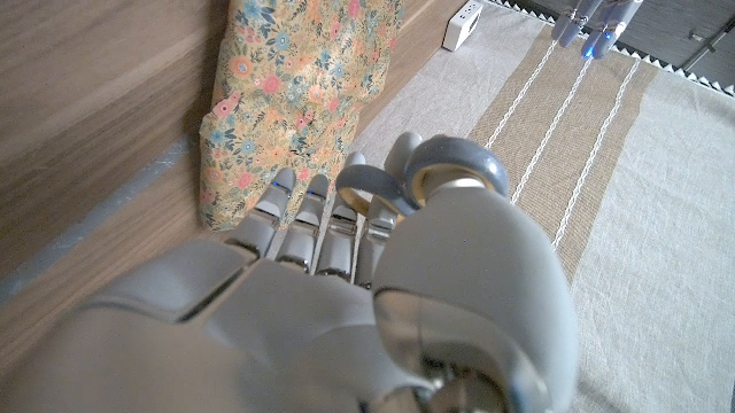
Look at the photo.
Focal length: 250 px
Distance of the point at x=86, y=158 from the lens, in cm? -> 23.1 cm
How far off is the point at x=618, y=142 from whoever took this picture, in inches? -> 24.9 in
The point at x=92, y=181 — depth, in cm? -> 24.4 cm
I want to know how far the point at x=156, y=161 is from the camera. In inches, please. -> 11.1 in
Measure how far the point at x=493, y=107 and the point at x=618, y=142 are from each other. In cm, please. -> 30.7 cm
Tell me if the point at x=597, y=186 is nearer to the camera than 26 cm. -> Nope
